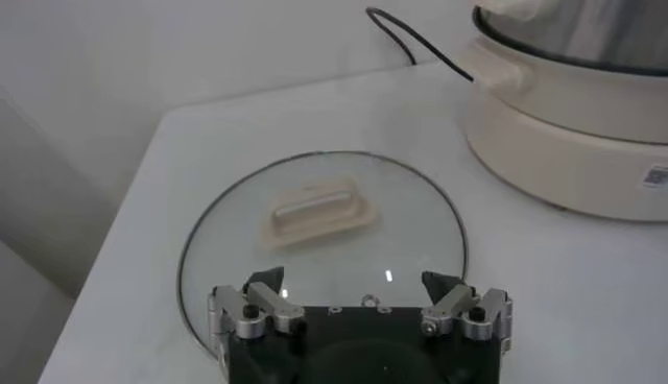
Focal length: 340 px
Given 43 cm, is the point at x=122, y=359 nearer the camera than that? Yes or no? Yes
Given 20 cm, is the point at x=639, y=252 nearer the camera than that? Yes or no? No
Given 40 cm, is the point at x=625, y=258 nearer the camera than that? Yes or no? Yes
